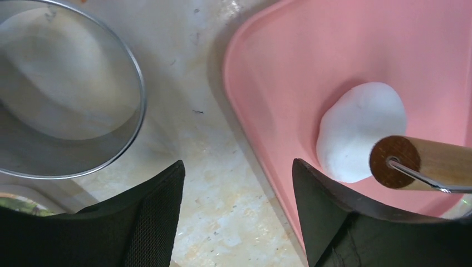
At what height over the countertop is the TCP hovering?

The fingertips are 0.021 metres off the countertop.

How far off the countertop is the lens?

The camera is 0.141 metres above the countertop.

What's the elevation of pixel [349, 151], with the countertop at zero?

Pixel [349, 151] is 0.032 metres above the countertop.

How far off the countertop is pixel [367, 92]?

Measured up from the countertop, pixel [367, 92] is at 0.016 metres.

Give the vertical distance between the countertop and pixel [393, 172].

Pixel [393, 172] is 0.068 metres above the countertop.

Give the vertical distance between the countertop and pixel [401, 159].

Relative to the countertop, the height of pixel [401, 159] is 0.068 metres.

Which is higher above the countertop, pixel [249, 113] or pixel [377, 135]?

The one that's higher is pixel [377, 135].

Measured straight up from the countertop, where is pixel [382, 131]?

Measured up from the countertop, pixel [382, 131] is at 0.031 metres.

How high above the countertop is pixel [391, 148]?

Measured up from the countertop, pixel [391, 148] is at 0.062 metres.

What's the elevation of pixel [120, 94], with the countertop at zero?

Measured up from the countertop, pixel [120, 94] is at 0.000 metres.

